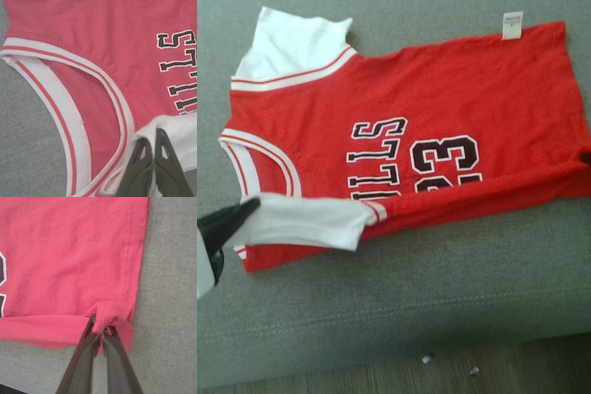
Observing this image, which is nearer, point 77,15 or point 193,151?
point 193,151

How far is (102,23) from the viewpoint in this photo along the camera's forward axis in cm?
22.5

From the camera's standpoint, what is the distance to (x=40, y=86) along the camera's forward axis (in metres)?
0.192

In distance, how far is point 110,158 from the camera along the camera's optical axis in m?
0.184

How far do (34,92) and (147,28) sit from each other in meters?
0.148

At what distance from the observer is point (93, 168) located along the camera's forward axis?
0.178 meters

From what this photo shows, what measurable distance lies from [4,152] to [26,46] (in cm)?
9.3

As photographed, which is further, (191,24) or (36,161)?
(191,24)

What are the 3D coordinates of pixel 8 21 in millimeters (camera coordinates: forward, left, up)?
(211, 81, 71)

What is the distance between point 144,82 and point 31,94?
112 millimetres

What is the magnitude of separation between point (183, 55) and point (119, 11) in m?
0.095

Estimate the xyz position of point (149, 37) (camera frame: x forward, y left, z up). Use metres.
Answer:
(0.234, -0.061, 0.076)

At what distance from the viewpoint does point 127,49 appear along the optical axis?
8.76 inches

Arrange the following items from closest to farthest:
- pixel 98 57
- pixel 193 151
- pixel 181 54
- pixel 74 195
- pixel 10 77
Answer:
pixel 193 151, pixel 74 195, pixel 10 77, pixel 98 57, pixel 181 54

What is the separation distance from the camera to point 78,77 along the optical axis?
20.1 centimetres

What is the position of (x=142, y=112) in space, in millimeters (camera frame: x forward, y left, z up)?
(202, -46, -14)

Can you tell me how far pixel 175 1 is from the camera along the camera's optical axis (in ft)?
0.868

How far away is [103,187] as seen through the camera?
0.169 meters

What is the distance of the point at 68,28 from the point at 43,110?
0.089 meters

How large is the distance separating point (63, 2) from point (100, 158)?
0.547ft

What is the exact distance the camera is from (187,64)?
233mm

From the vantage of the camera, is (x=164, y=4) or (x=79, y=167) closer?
(x=79, y=167)

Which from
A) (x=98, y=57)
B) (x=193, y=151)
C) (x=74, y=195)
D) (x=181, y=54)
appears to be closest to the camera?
(x=193, y=151)
